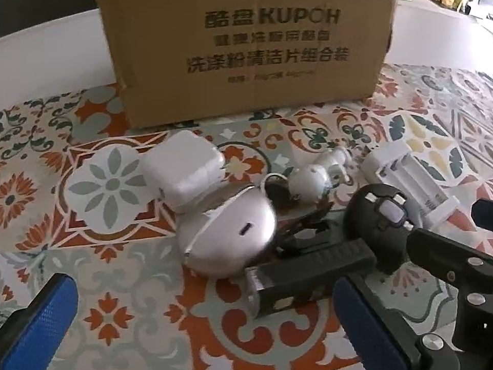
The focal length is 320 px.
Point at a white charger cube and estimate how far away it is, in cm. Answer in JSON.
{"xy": [184, 166], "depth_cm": 19.6}
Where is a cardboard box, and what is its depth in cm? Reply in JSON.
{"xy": [233, 17], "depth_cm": 19.1}
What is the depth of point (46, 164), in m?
0.247
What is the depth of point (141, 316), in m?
0.167
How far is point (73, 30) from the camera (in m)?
0.439
